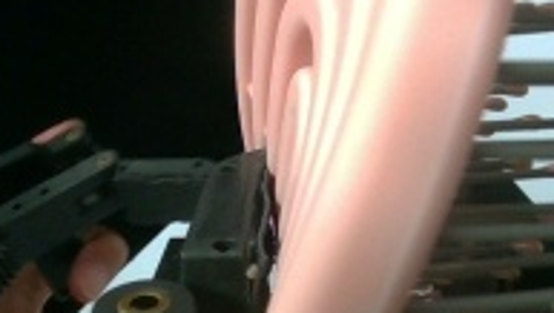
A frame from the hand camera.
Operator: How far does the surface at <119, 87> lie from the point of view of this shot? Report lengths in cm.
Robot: 111
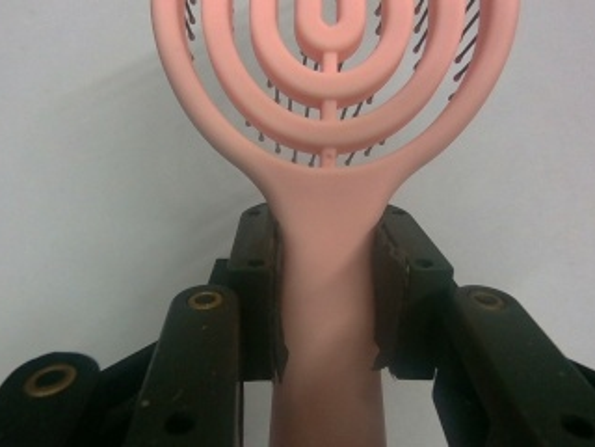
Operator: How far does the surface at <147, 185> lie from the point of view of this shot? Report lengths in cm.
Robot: 18
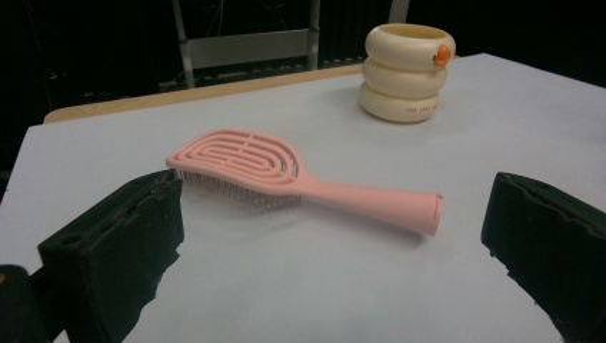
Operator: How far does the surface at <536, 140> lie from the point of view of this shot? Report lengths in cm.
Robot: 36
